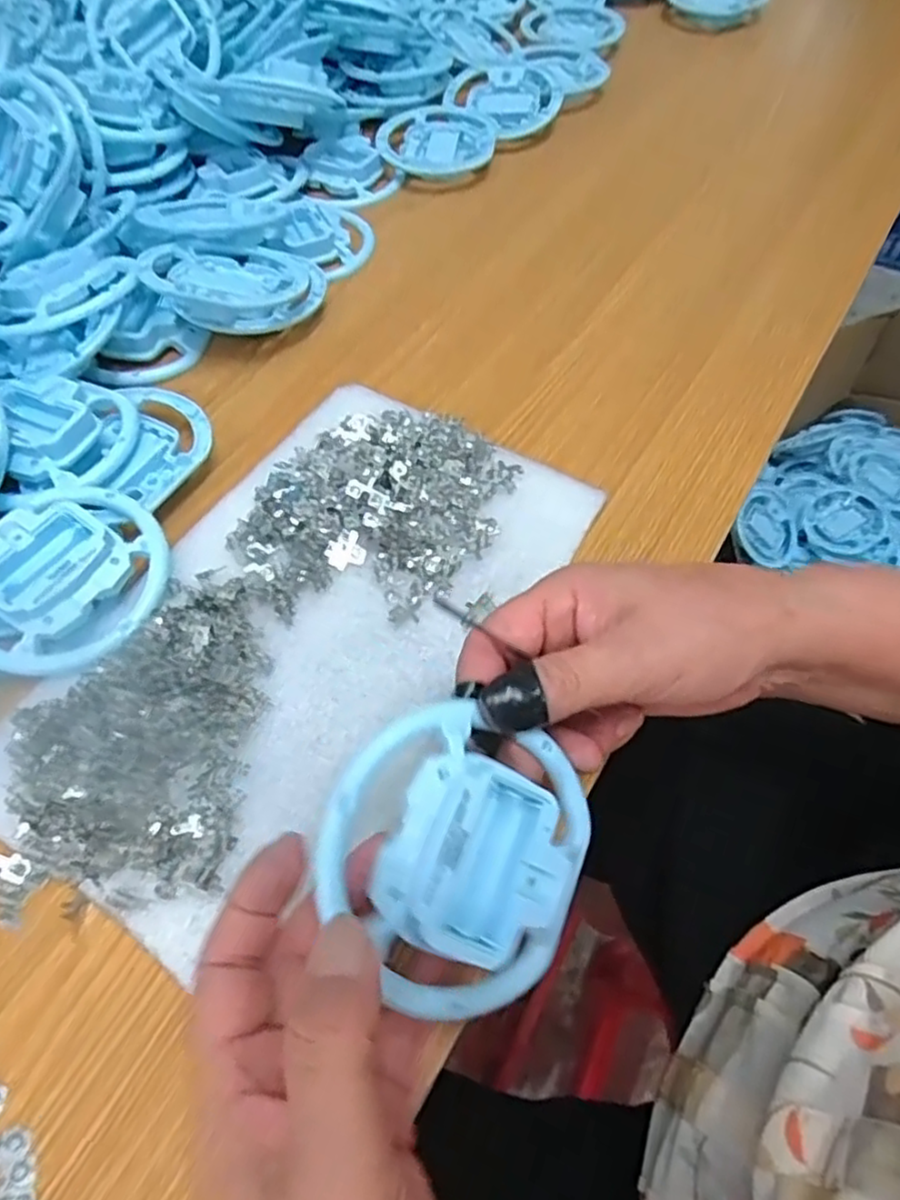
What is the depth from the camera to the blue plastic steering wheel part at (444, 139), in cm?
60.0
